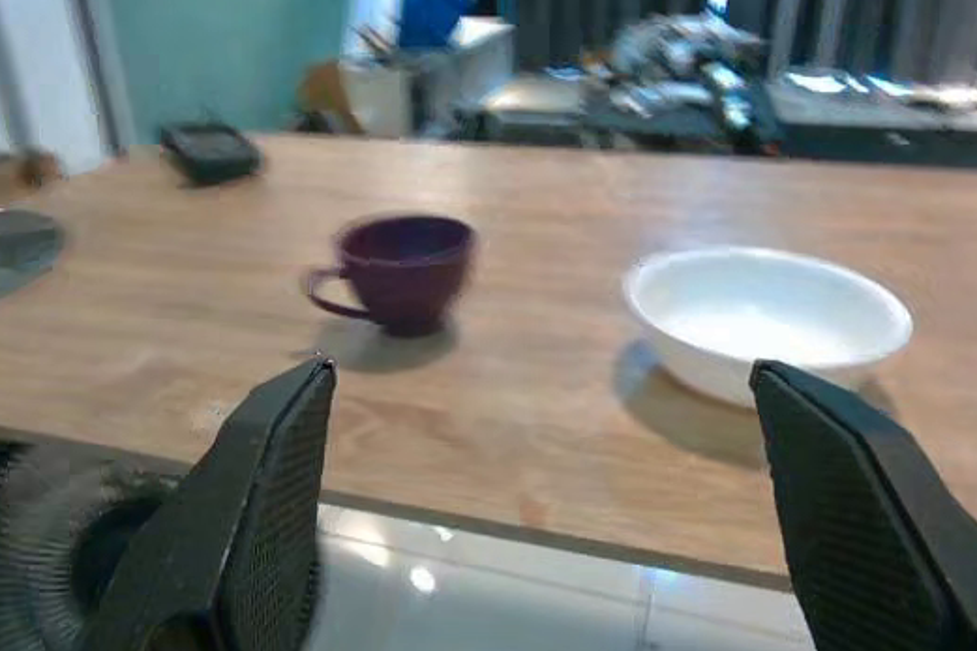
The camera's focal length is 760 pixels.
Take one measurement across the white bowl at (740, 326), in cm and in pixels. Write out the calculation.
Real size ≈ 15.1 cm
Opposite edges: (644, 326), (912, 326)
Size in the image = 912 - 644 = 268 px
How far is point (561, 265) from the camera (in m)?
0.62
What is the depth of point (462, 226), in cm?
54.9
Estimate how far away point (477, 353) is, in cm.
49.3
